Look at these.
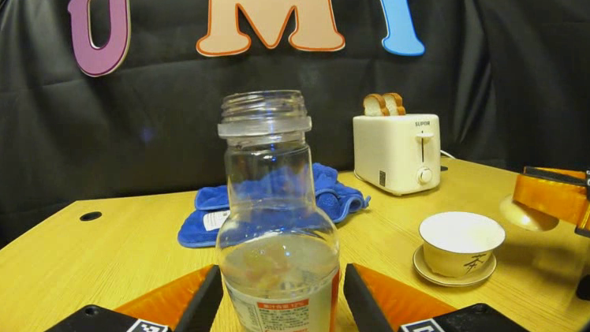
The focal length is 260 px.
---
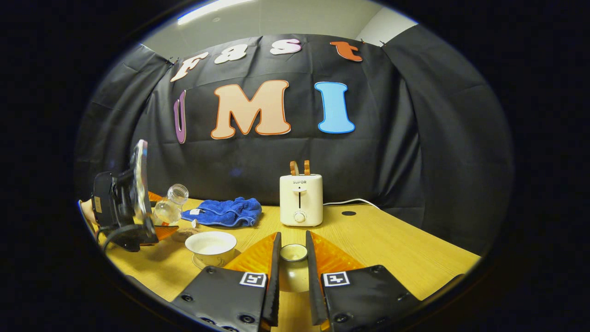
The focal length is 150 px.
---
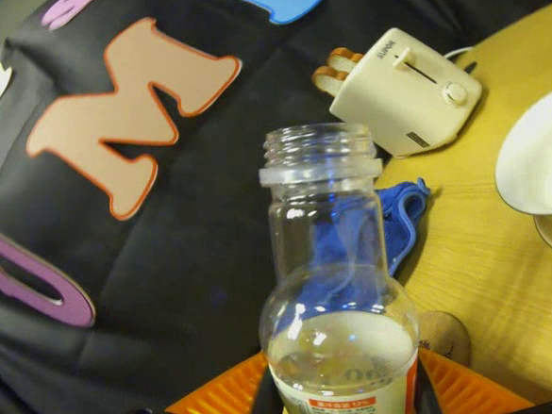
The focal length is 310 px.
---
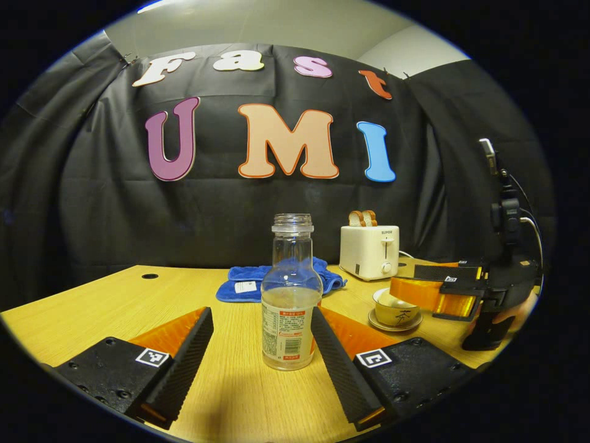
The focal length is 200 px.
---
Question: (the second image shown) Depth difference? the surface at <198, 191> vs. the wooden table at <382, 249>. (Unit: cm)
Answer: about 44.1 centimetres

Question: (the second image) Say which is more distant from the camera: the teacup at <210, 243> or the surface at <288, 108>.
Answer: the surface at <288, 108>

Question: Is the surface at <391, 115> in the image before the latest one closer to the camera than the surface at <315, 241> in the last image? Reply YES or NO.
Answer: YES

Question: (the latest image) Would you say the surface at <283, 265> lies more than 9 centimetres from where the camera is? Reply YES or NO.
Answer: YES

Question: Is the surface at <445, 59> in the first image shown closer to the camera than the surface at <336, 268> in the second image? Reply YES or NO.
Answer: NO

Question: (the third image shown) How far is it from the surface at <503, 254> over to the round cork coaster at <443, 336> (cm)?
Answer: about 6.7 centimetres

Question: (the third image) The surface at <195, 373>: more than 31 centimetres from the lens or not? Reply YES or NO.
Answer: YES

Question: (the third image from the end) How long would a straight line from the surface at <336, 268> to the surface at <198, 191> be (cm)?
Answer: about 81.1 centimetres

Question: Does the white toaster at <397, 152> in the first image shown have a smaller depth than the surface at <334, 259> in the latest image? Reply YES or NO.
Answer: YES

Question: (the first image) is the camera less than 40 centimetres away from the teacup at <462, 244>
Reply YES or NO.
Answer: YES

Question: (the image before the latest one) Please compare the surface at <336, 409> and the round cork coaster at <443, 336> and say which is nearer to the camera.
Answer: the surface at <336, 409>

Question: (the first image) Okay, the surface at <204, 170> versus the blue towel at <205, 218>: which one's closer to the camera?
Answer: the blue towel at <205, 218>

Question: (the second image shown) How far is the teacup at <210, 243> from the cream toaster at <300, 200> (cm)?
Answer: about 27.2 centimetres

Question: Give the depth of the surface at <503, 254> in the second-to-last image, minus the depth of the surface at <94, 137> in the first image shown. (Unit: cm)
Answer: -30.9 centimetres

